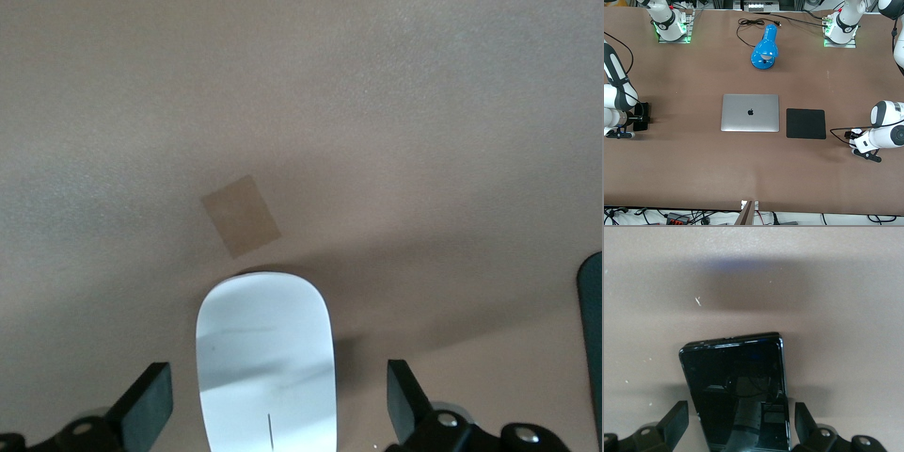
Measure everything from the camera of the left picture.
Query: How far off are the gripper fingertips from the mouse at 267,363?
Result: 11 millimeters
